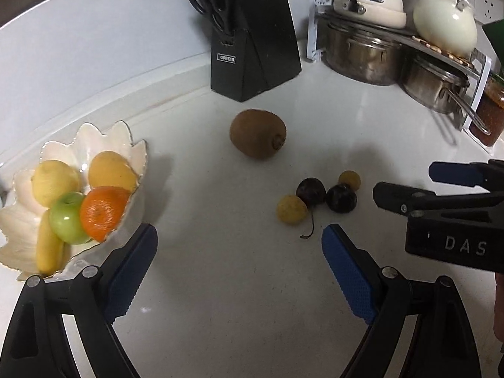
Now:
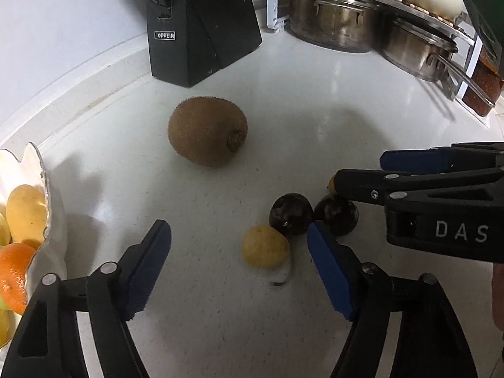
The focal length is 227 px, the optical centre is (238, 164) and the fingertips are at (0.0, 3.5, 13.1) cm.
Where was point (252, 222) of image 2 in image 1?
[283, 197]
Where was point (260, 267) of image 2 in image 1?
[288, 223]
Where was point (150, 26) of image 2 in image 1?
[214, 49]
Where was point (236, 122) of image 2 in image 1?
[279, 130]
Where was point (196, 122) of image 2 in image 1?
[252, 126]
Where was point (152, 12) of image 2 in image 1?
[217, 37]
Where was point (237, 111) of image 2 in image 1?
[280, 122]
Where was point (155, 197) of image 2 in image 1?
[214, 175]
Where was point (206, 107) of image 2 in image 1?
[259, 116]
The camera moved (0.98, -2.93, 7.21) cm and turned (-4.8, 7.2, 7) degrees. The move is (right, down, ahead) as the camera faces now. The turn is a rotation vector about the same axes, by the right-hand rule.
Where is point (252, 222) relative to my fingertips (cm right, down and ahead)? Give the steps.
Match in image 1: (283, 197)
Lens distortion: small
Without the rotation = (283, 197) rotated by (4.8, -7.2, -7) degrees = (256, 174)
Parallax in y = 174 - 222 = -48 px
Pixels from centre = 174 - 164 = 10 px
Depth = (focal length * move down - pixels from centre * move ahead) / parallax = (227 * (-2.93) - 10 * 7.21) / (-48) = (-665.11 - 72.1) / (-48) = -737.21 / (-48) = 15.4 cm
Right of the camera ≈ 0.9 cm
Down from the camera ≈ 4.1 cm
From the fingertips = (right, down, depth) - fingertips = (0.9, 4.1, 15.4) - (0.0, 3.5, 13.1) = (0.9, 0.6, 2.3) cm
Between the fingers? no
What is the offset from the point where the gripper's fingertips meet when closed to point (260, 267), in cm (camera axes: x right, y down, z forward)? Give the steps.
Match in image 1: (288, 223)
Lens distortion: small
Without the rotation = (288, 223) rotated by (4.8, -7.2, -7) degrees = (264, 198)
Parallax in y = 198 - 267 = -69 px
Pixels from centre = 198 - 164 = 34 px
Depth = (focal length * move down - pixels from centre * move ahead) / parallax = (227 * (-2.93) - 34 * 7.21) / (-69) = (-665.11 - 245.14) / (-69) = -910.25 / (-69) = 13.2 cm
Right of the camera ≈ 1.4 cm
Down from the camera ≈ 6.5 cm
From the fingertips = (right, down, depth) - fingertips = (1.4, 6.5, 13.2) - (0.0, 3.5, 13.1) = (1.4, 3.0, 0.1) cm
Between the fingers? no
